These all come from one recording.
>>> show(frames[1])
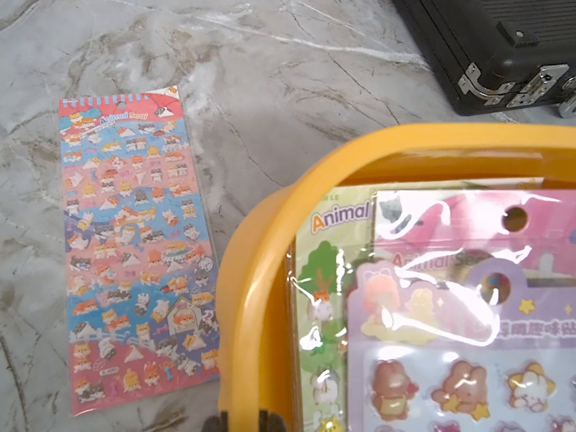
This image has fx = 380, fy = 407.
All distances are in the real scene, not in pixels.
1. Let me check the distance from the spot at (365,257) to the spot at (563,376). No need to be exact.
3 inches
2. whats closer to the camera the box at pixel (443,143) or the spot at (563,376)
The box at pixel (443,143)
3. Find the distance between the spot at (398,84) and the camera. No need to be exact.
14 inches
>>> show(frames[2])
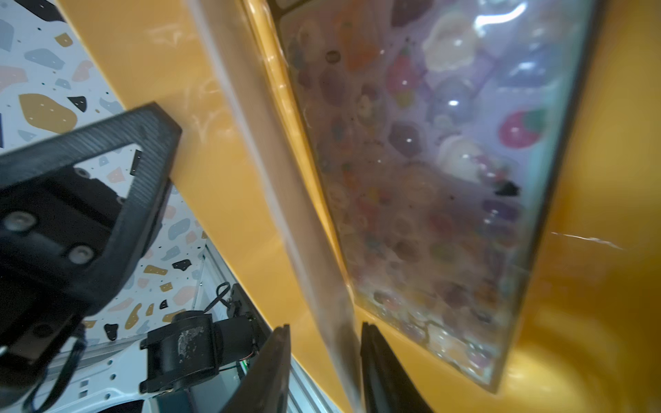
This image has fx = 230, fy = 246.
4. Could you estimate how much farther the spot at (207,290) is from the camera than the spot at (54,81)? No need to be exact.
8 inches
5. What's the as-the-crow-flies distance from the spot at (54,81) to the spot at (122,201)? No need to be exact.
19 inches
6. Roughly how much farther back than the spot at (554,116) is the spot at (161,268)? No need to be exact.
21 inches
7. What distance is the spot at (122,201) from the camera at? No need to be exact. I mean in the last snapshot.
5 inches
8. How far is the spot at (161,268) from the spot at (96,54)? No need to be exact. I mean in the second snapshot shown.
25 inches
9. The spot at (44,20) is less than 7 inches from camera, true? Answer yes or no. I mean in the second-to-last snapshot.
No
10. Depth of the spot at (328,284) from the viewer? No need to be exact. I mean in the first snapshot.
5 inches
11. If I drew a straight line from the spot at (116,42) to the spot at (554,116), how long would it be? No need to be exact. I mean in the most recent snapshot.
6 inches
